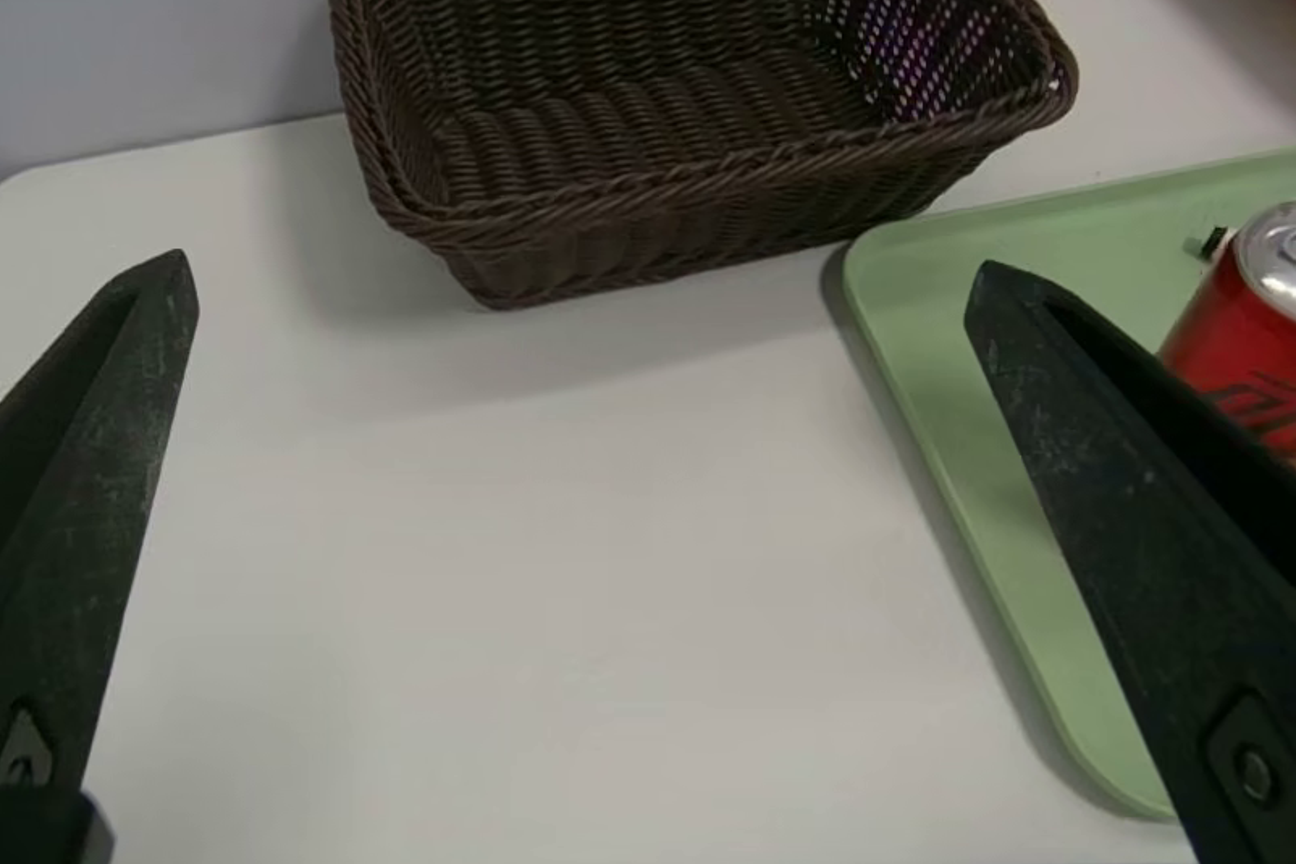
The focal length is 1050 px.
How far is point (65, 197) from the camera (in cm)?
57.8
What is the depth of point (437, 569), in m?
0.419
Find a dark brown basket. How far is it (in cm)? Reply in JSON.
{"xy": [679, 76], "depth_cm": 57.7}
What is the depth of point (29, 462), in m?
0.087
